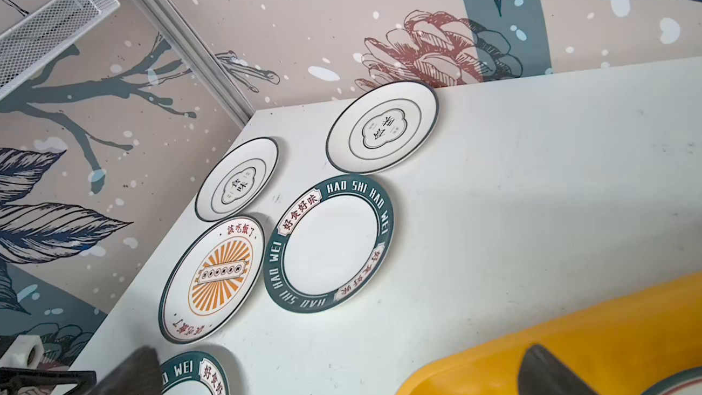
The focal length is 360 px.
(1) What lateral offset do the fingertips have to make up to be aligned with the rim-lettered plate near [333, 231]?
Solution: For the rim-lettered plate near [333, 231]: 0.4 in to the left.
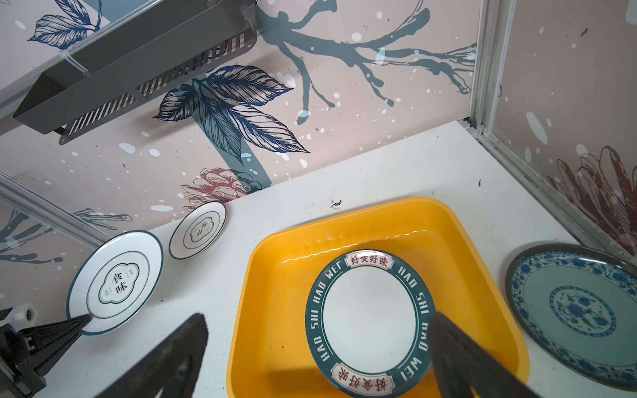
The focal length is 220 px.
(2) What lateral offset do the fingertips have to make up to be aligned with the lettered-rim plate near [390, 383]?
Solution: For the lettered-rim plate near [390, 383]: 3.2 in to the right.
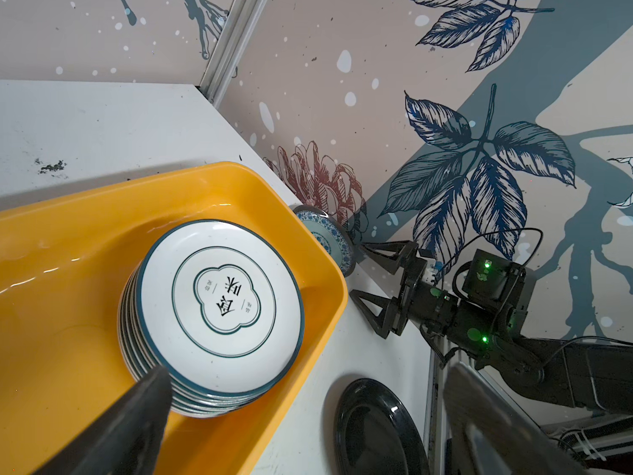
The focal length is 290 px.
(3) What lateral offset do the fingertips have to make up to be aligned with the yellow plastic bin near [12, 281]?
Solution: For the yellow plastic bin near [12, 281]: 9.6 in to the left.
